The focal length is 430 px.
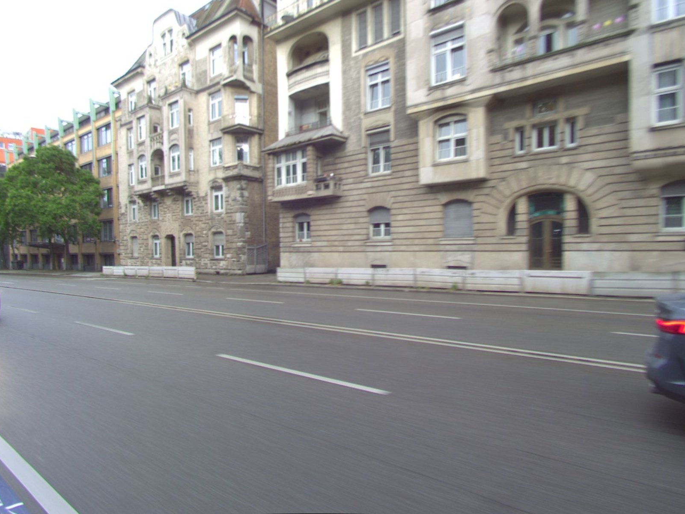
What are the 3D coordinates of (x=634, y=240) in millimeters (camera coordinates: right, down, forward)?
(10378, -572, 15810)

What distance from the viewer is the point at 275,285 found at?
906 inches

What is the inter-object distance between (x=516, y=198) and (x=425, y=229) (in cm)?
426

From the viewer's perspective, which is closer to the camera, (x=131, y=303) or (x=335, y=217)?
(x=131, y=303)

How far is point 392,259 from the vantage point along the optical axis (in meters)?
22.0

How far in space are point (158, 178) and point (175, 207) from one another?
9.00ft

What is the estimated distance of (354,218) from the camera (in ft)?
76.5

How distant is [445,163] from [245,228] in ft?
50.8

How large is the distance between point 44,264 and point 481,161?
77.2 metres

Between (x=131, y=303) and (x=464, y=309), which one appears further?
(x=131, y=303)

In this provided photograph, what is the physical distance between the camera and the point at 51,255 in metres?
66.2

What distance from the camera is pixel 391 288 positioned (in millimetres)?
18669

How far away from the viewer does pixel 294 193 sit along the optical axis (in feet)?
81.2

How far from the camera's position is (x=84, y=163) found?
189 feet

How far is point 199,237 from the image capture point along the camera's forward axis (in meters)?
32.5

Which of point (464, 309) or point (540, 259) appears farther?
point (540, 259)

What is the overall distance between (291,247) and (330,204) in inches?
158

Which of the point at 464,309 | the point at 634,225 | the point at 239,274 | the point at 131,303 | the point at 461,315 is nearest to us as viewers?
the point at 461,315

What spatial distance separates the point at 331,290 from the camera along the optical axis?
19.2 metres

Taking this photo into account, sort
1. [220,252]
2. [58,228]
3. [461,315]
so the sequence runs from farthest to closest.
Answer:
[58,228]
[220,252]
[461,315]

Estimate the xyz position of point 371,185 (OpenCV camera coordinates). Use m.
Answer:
(1.51, -3.67, 22.57)

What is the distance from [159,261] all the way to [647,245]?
111 ft

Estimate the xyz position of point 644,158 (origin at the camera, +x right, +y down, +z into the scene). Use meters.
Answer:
(10.04, -3.19, 14.84)
